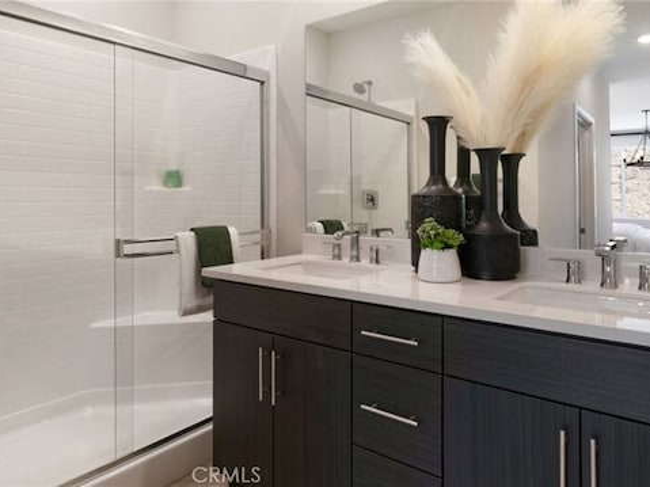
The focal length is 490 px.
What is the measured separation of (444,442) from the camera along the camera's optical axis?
1.18m

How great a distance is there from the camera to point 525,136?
1.58 meters

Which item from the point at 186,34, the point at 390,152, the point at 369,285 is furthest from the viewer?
the point at 186,34

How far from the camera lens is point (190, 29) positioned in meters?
2.92

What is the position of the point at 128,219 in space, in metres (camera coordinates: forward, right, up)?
(2.39, -0.91, 0.11)

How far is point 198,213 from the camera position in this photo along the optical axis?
8.79ft

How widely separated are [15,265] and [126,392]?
2.67 ft

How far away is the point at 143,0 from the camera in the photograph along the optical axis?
290cm

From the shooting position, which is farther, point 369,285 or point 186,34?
point 186,34

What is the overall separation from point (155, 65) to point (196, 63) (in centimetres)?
24

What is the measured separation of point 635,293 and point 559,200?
410 millimetres

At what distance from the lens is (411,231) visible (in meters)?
1.69

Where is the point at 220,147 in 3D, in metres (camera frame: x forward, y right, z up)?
(2.68, -0.55, 0.51)

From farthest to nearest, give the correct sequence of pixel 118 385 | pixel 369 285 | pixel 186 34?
1. pixel 186 34
2. pixel 118 385
3. pixel 369 285

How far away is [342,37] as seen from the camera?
7.10 feet

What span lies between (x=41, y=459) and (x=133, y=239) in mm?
967

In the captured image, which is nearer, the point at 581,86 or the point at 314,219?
the point at 581,86

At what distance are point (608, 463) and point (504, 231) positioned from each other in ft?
2.44

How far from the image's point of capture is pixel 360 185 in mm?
2133

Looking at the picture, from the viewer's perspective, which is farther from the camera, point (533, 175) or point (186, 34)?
point (186, 34)

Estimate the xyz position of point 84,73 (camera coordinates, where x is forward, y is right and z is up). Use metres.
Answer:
(2.49, -1.15, 0.82)

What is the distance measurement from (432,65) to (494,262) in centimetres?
71

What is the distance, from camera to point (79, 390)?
2.51 m
